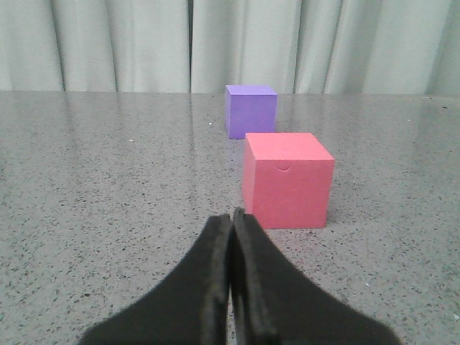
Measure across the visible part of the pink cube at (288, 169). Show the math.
Physical size ≈ 8.0 cm
Opposite edges: (288, 133), (288, 228)
Size in pixels = 228 − 133 = 95 px
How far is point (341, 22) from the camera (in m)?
0.68
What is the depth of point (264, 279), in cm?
7.7
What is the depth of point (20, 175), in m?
0.35
